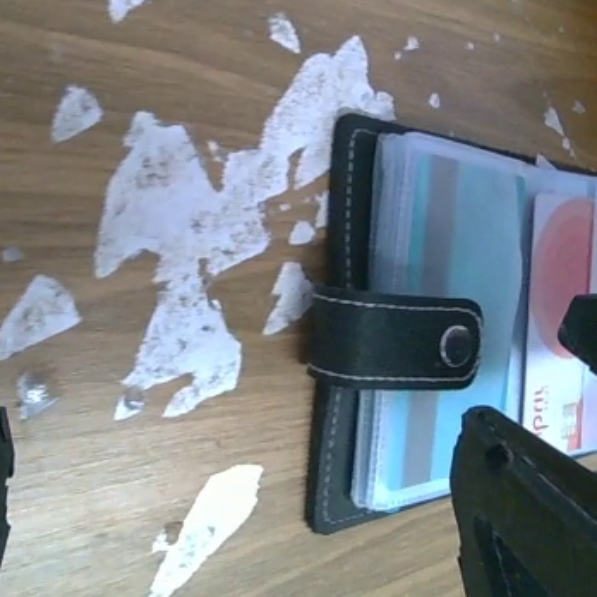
Along the image's horizontal axis, which side of the jaws does the strap near (398,338) fall on?
right
Across the image, toward the red disc near (561,254), which way does the strap near (398,338) need to go? Left or right?
right
